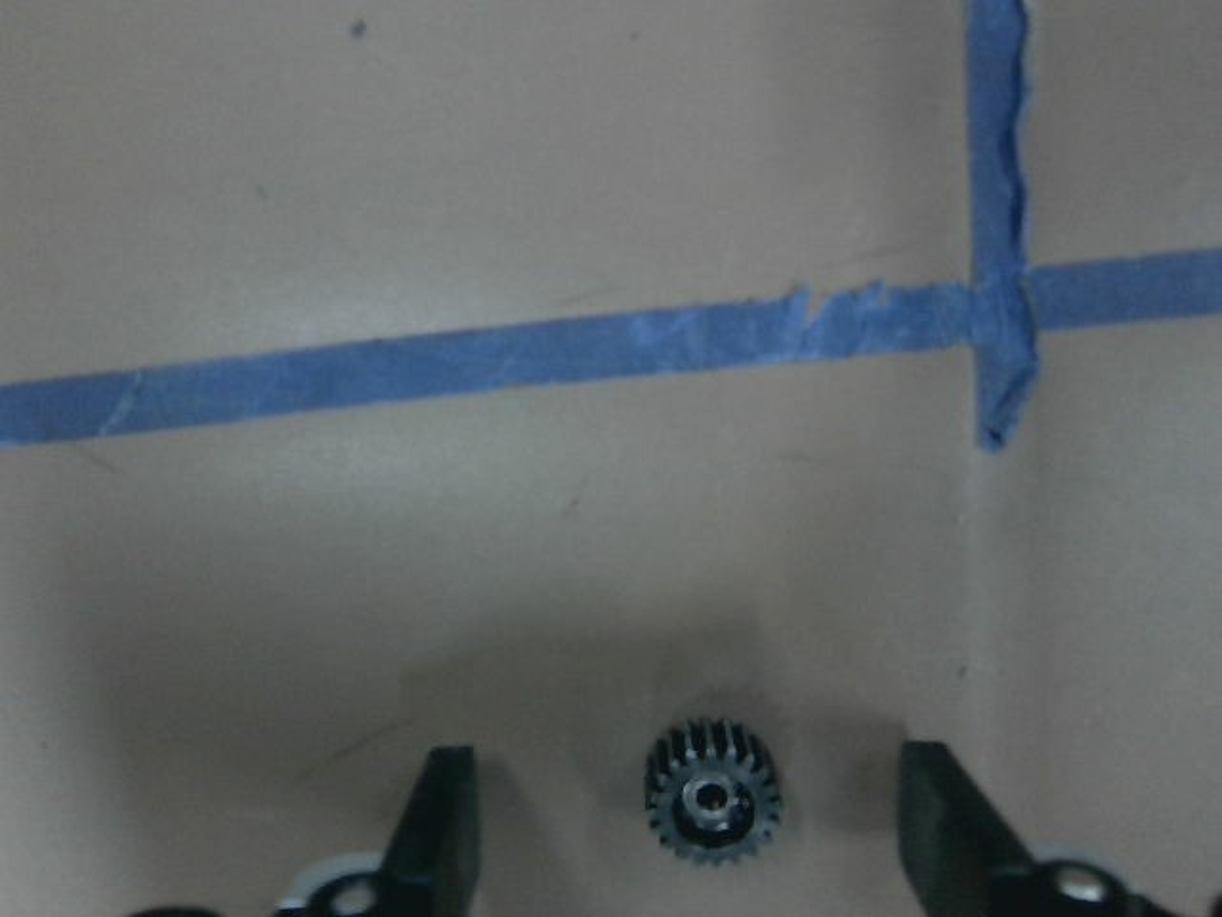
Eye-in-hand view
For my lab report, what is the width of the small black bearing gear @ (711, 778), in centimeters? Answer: 2.1 cm
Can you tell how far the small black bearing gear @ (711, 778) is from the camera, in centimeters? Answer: 14.3 cm
